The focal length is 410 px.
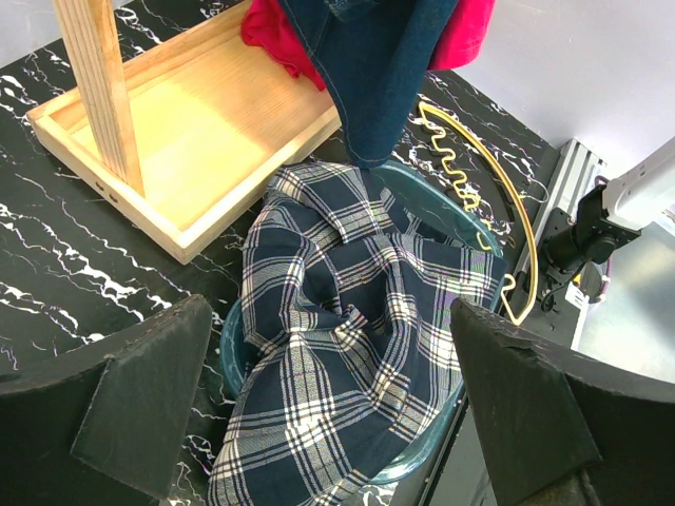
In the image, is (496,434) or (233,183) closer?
(496,434)

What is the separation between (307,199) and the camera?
46.7cm

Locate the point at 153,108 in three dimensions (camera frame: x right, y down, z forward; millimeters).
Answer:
(-256, -206, 563)

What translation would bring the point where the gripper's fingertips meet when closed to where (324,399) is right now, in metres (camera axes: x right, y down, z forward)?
(-0.010, 0.092, 0.172)

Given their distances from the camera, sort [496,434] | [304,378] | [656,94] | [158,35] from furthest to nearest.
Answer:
[656,94] → [158,35] → [304,378] → [496,434]

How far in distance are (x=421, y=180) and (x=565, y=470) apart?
1.644 feet

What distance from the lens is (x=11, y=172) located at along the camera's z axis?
475 millimetres

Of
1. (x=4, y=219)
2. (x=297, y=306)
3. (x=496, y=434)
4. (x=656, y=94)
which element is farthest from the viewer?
(x=656, y=94)

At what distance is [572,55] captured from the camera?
74.2 cm

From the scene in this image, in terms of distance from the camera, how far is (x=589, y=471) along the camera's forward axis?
2.79 inches

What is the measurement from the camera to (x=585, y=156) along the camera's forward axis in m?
0.84

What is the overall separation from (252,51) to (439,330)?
0.53 meters

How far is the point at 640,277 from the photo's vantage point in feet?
2.45

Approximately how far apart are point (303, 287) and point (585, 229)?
0.43m

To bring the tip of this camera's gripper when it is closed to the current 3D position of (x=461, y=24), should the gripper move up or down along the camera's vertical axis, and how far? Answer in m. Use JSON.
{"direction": "up", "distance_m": 0.240}

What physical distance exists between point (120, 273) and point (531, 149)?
2.430 ft

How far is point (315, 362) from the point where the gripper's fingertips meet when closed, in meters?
0.19

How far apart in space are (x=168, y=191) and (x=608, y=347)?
70.2 cm

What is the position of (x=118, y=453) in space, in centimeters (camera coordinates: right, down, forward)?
(-4.5, 4.1, 8.4)

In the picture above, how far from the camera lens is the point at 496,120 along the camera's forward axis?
2.612 ft

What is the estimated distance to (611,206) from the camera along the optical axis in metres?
0.54

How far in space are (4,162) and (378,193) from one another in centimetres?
44.6

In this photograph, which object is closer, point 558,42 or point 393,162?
point 393,162

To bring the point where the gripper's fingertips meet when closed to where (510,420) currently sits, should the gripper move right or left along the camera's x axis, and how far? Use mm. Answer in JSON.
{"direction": "right", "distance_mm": 45}

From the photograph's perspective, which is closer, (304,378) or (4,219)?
(304,378)

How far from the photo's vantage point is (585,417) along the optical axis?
0.234 feet

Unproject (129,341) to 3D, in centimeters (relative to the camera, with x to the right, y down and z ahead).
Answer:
(-5.0, 2.0, 9.6)
